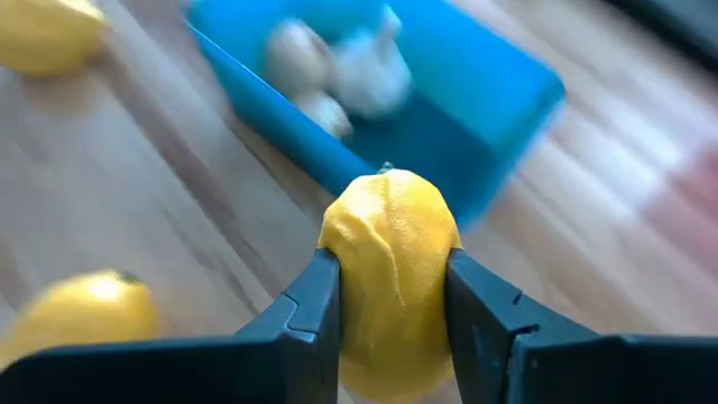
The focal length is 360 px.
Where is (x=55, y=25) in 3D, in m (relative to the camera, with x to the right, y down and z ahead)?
(-0.184, -0.105, 0.213)

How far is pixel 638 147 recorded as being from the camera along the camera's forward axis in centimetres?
27.6

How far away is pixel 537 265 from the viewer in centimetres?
22.5

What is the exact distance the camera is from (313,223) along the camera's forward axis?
21.7 cm

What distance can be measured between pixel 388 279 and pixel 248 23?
0.204m

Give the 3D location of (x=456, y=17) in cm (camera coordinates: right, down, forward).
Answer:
(5.4, -11.2, 22.0)

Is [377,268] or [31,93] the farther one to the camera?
[31,93]

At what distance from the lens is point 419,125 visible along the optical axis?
0.839 feet

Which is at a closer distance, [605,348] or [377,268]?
[605,348]

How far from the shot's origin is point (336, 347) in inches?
3.27

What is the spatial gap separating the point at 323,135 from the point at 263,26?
0.382 feet

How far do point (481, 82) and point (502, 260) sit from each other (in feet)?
0.379

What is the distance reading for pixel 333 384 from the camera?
0.082 metres

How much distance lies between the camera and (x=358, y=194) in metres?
0.100

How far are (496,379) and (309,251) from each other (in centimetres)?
15.0

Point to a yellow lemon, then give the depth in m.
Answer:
[386,279], 0.087 m

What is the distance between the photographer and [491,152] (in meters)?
0.253

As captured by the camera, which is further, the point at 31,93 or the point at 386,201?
the point at 31,93
